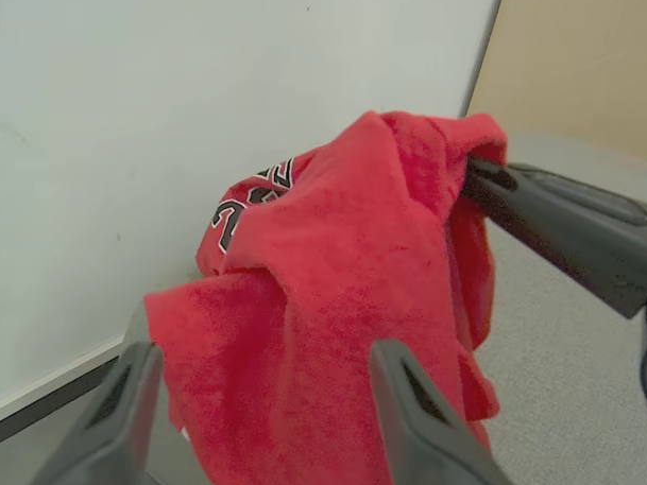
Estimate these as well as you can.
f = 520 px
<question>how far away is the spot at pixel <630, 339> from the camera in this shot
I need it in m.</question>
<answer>0.530</answer>
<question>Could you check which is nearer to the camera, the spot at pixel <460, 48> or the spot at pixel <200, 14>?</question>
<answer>spot at pixel <200, 14></answer>
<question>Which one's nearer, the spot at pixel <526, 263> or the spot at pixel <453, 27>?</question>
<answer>spot at pixel <526, 263></answer>
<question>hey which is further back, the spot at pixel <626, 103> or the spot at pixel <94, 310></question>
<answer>spot at pixel <626, 103></answer>
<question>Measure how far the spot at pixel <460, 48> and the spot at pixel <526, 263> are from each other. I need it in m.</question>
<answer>0.984</answer>
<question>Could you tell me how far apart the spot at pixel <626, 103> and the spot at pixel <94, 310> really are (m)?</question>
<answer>1.233</answer>
